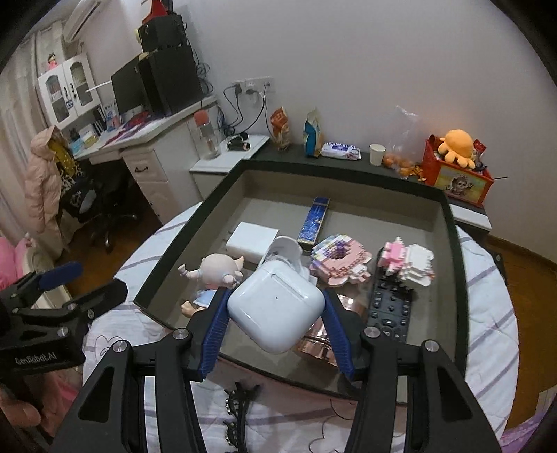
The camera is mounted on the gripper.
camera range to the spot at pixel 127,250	132.4 cm.
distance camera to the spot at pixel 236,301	10.3 cm.
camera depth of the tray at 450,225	17.5 cm.
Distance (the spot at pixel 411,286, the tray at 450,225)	8.9 cm.
